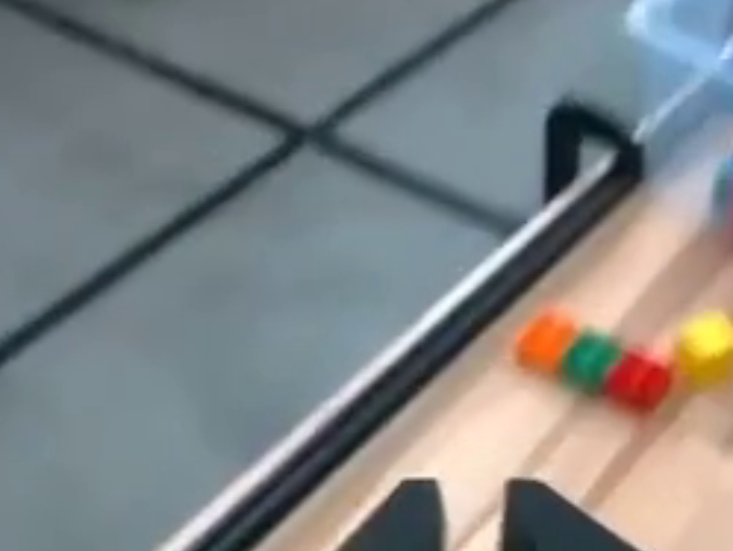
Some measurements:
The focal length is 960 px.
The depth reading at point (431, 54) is 2.67m.
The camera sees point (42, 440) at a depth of 1.81m.
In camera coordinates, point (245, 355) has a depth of 1.90m.
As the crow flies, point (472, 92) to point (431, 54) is 0.24m.
